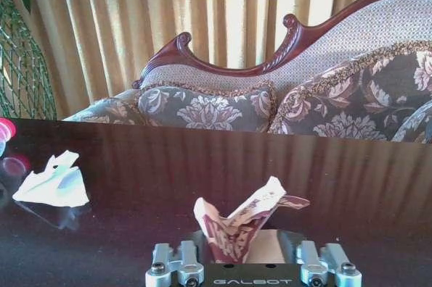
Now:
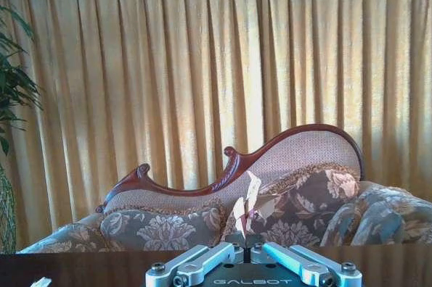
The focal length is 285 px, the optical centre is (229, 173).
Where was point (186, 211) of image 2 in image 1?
[233, 93]
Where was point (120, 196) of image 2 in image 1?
[158, 71]
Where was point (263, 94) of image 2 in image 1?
out of view
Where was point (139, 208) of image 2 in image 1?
[179, 85]
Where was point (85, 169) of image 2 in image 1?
[118, 38]
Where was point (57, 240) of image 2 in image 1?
[94, 114]
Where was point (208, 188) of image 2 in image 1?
[258, 67]
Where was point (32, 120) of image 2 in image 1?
out of view
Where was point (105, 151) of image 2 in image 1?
[139, 17]
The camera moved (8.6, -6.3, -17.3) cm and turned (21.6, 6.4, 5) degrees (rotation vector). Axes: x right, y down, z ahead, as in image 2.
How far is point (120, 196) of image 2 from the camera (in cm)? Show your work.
Same point in image 1: (158, 71)
Lens distortion: small
Without the rotation = (158, 71) rotated by (-21.6, -6.4, -5) degrees = (124, 189)
Parallax in y = 189 − 196 = -7 px, too small to triangulate
Depth by eye ≈ 179.3 cm
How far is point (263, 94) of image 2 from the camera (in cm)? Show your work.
Same point in image 1: out of view, so can't triangulate
Depth by eye ≈ 220.7 cm
